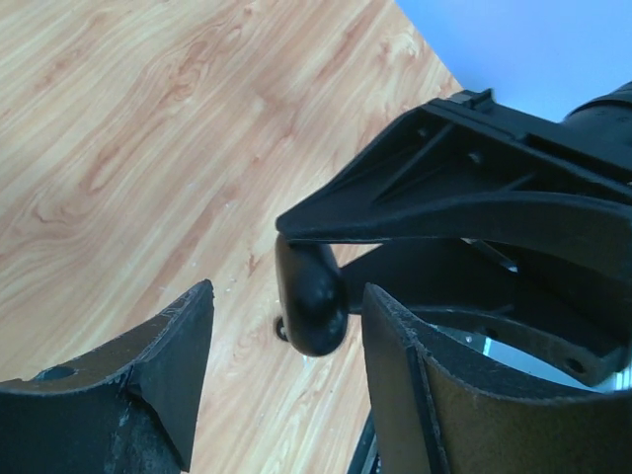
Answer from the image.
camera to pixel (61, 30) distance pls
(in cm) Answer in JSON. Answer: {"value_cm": 35}
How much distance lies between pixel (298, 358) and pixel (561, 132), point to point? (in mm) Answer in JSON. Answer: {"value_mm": 336}
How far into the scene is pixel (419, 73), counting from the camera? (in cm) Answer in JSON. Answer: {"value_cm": 67}
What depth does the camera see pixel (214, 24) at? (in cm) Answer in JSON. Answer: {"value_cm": 45}
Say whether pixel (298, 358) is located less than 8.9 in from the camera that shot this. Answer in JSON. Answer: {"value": false}
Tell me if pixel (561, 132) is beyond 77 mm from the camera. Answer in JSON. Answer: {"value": true}
